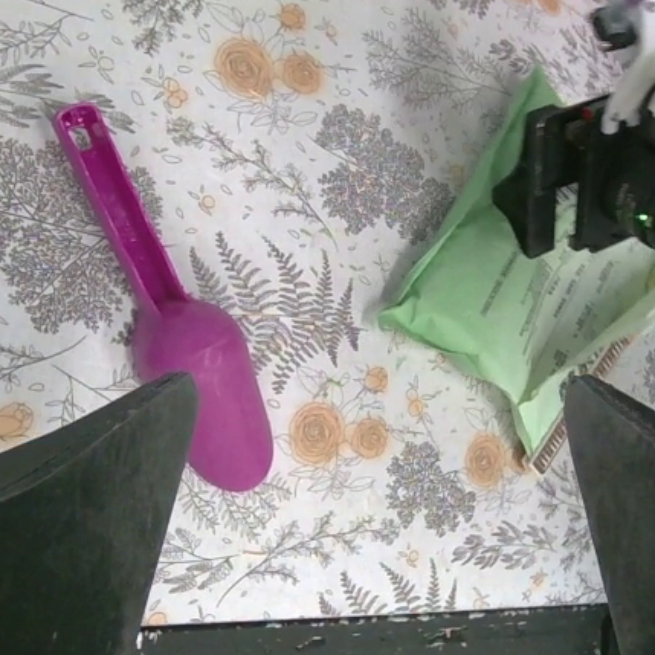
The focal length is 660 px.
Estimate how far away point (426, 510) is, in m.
0.464
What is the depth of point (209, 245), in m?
0.393
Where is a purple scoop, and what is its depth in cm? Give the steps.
Position in the image: (183, 344)
Edge pixels: (53, 125), (264, 478)
Span in the image = √((264 − 53)² + (478 − 125)²) = 411 px
Physical span ≈ 22.2 cm
Distance = focal length × physical span ÷ span in the image = 660 × 22.2 ÷ 411 = 35.6 cm
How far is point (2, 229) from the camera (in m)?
0.332
